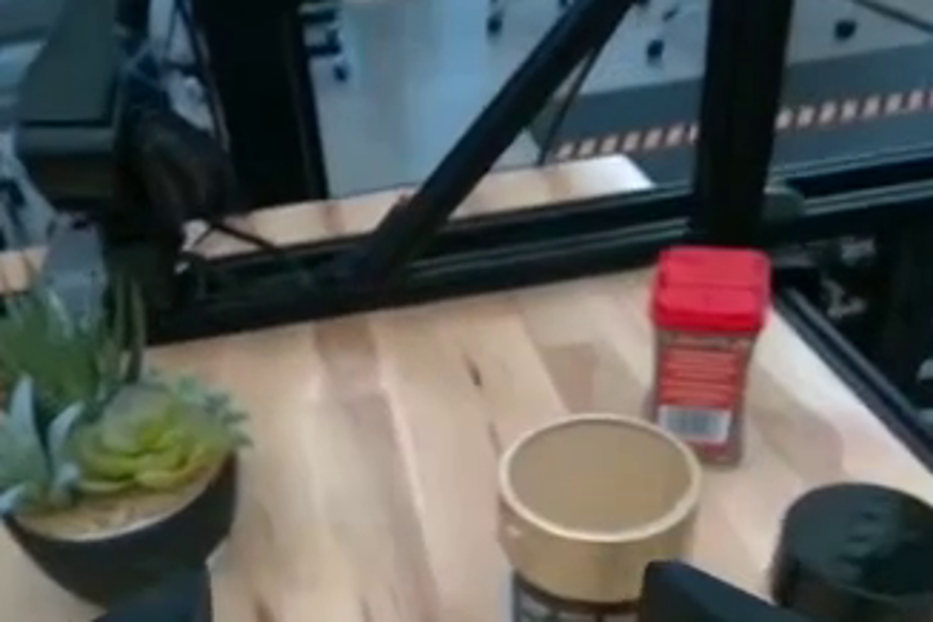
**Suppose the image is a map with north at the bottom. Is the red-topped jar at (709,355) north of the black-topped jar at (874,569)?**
No

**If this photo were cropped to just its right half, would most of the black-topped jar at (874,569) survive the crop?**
Yes

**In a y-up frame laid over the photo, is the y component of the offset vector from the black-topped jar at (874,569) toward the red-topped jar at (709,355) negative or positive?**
Positive

